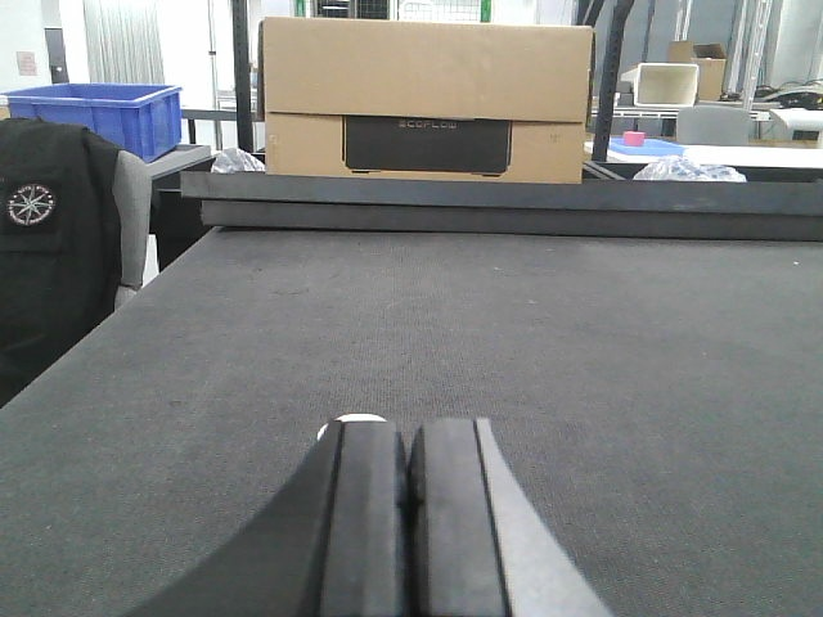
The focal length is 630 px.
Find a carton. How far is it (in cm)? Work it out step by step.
Pixel: (425, 97)
Opposite edges: (262, 95), (587, 105)
Apparent size = sqrt((587 - 262)^2 + (105 - 95)^2) = 325 px
Real size: about 46.0 cm
Depth = focal length * real size / apparent size = 630 * 46.0 / 325 = 89.2 cm
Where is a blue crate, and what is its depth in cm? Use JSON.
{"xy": [97, 115], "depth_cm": 141.4}
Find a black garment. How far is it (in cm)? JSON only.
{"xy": [45, 246], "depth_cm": 100.8}
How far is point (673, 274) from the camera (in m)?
0.758
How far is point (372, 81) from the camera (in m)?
0.886
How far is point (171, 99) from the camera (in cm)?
163.3
